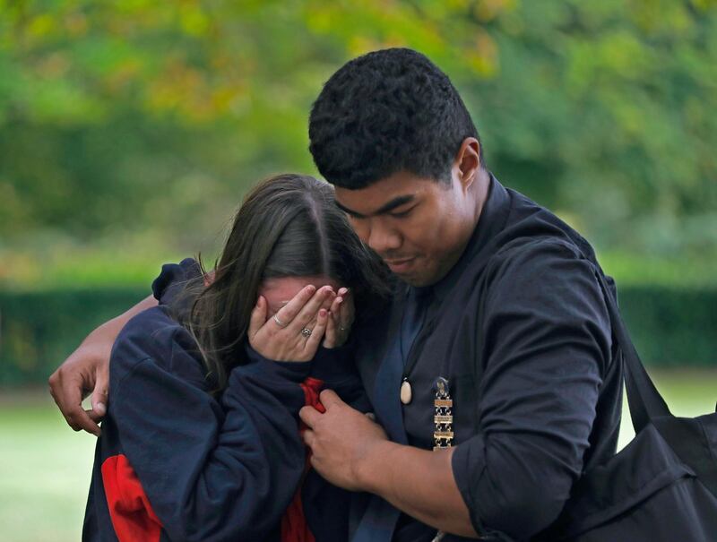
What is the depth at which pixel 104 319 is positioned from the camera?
125 ft

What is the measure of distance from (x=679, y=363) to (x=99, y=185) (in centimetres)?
1697

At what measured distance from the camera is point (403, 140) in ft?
17.3

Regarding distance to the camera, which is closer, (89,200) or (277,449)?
(277,449)

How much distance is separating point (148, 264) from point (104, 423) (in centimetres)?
3724

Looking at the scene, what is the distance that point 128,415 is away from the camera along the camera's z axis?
20.0 feet

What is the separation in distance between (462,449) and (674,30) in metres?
29.8

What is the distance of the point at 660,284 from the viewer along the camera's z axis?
40.7m

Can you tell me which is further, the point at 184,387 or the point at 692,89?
the point at 692,89

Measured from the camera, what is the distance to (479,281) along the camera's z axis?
5.52 metres

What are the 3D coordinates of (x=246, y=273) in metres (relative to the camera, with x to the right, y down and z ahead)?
(-0.29, 0.01, 6.34)

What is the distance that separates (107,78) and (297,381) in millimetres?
26540

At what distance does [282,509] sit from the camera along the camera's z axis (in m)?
5.96

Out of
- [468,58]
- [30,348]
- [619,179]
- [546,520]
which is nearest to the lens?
[546,520]

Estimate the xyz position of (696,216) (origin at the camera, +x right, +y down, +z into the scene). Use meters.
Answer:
(7.45, -1.20, 54.00)

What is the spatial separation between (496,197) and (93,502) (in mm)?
1535

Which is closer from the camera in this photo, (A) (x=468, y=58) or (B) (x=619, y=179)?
(A) (x=468, y=58)

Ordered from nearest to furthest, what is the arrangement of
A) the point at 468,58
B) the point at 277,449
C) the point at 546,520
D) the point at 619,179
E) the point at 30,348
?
the point at 546,520 < the point at 277,449 < the point at 468,58 < the point at 30,348 < the point at 619,179

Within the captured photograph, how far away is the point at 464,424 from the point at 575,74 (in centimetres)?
2486

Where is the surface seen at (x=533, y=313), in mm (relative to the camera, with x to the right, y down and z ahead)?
(360, 87, 5039)

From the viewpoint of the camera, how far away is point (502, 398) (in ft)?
16.4

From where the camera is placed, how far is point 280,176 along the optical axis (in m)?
6.70

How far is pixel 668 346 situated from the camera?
4037 cm
